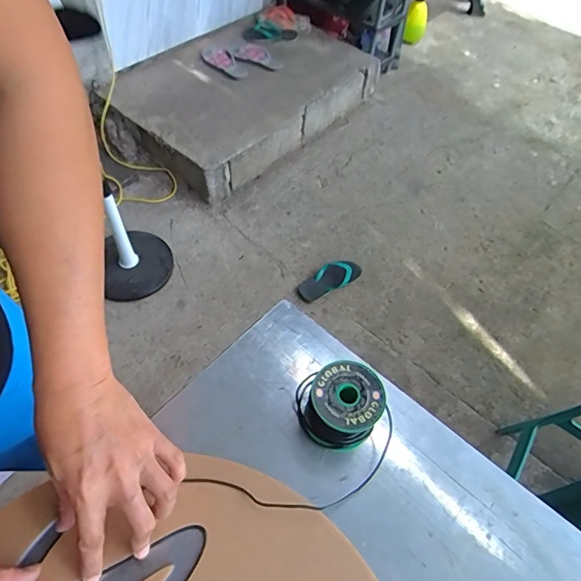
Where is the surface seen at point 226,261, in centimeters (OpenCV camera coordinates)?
(-21.4, -9.5, 152.9)

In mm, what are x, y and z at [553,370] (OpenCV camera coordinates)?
(797, 242, 1384)

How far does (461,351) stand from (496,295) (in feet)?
0.92

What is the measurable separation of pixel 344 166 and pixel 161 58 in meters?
0.85

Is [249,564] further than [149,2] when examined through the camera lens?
No

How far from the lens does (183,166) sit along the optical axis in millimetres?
1607

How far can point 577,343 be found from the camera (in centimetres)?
148.8

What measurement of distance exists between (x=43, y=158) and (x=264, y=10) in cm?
203.7

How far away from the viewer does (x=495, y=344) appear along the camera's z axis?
1434mm

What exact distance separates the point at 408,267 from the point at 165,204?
0.89 m

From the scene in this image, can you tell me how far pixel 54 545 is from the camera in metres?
0.40

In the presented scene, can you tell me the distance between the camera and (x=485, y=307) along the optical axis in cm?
153.9

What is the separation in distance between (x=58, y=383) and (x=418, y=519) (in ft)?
1.14

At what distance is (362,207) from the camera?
1.70 metres

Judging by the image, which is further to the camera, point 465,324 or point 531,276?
point 531,276

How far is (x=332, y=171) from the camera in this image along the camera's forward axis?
5.995 feet

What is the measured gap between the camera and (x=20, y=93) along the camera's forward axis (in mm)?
290

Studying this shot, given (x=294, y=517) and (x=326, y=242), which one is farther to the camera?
(x=326, y=242)

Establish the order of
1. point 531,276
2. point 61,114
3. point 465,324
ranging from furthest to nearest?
point 531,276, point 465,324, point 61,114

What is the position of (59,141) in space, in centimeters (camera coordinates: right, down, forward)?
(-16.0, -10.3, 31.7)

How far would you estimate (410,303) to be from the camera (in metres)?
1.48

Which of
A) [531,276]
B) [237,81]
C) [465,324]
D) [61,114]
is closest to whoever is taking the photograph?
[61,114]

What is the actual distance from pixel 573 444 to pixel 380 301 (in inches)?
26.35
